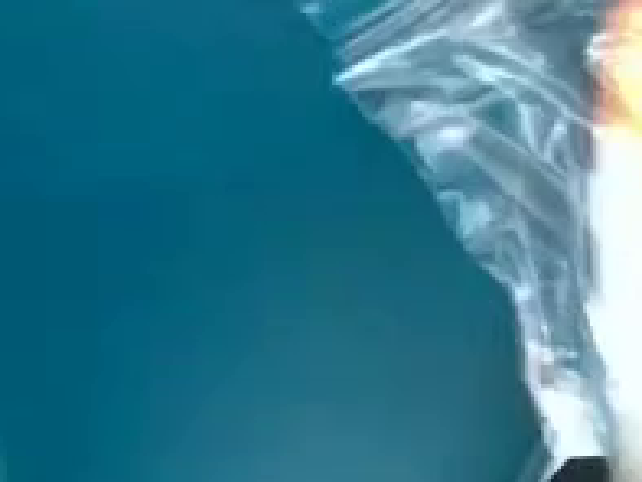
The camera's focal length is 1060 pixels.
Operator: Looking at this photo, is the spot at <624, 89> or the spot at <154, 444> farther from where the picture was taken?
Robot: The more distant is the spot at <154, 444>.
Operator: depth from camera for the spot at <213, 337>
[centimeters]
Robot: Its depth is about 15 cm.
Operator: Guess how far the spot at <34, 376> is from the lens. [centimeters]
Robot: It's about 15 cm away.
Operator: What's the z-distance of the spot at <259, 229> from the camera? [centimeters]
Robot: 14 cm.
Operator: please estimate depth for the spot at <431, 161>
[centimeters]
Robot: Depth: 14 cm.
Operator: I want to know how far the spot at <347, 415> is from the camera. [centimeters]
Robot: 15 cm or so.
